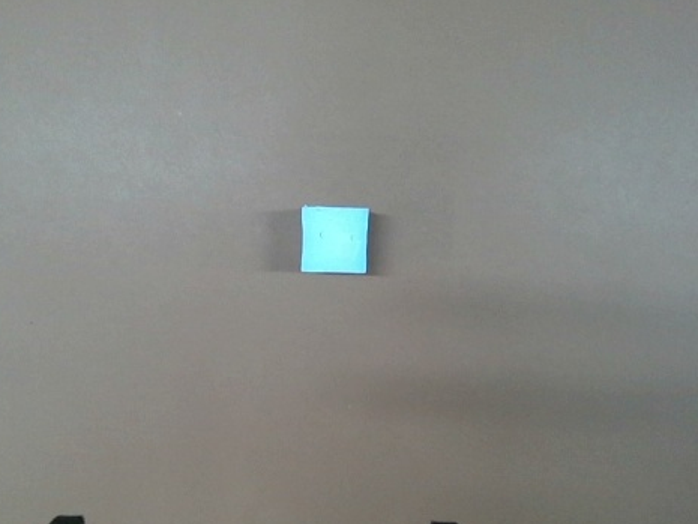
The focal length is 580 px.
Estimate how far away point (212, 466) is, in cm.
64.8
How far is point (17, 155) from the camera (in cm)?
59.1
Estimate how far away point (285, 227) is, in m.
0.594
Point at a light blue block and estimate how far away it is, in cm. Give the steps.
Location: (335, 230)
Edges: (334, 273), (336, 208)
Size in pixels = √((336 − 334)² + (273 − 208)²) = 65 px
Actual size ≈ 5.9 cm
Depth = focal length × actual size ÷ size in pixels = 580 × 5.9 ÷ 65 = 52.6 cm
